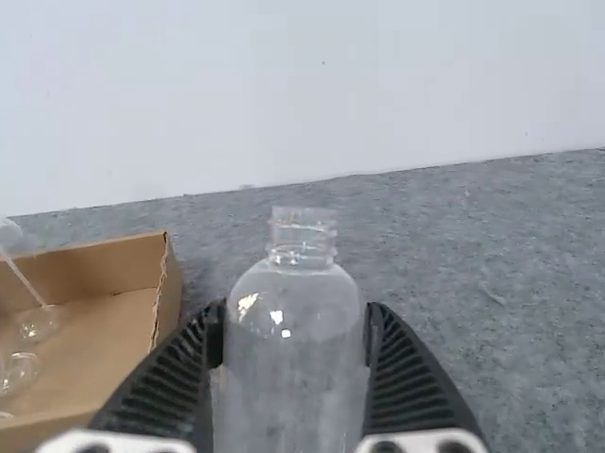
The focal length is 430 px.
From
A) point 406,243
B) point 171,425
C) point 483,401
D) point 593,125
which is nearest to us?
point 171,425

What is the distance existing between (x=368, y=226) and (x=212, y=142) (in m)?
0.21

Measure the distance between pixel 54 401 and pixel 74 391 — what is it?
0.01 meters

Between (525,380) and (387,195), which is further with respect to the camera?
(387,195)

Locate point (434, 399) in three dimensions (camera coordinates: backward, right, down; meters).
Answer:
(-0.086, 0.027, 0.035)

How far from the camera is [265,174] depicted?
1.578ft

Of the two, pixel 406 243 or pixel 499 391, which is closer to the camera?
pixel 499 391

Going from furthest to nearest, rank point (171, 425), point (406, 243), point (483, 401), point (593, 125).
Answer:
point (593, 125) → point (406, 243) → point (483, 401) → point (171, 425)

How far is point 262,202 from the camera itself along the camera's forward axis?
0.41 m

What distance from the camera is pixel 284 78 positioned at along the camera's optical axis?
1.401 ft

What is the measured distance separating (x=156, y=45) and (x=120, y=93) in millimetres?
63

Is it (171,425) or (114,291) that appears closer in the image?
(171,425)

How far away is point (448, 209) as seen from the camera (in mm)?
354

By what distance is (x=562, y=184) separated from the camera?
0.36 meters

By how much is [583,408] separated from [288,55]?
0.36 metres

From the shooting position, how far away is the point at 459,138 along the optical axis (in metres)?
0.46

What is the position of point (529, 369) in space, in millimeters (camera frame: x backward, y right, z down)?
(-238, 128, 80)

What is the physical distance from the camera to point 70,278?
0.33 metres

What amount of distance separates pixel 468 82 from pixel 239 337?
403 mm

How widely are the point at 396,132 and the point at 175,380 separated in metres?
0.41

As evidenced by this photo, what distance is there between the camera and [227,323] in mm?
117

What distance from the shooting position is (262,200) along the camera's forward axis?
0.41 meters

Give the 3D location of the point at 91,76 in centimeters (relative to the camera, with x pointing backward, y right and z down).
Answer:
(-42.2, -20.3, -14.6)
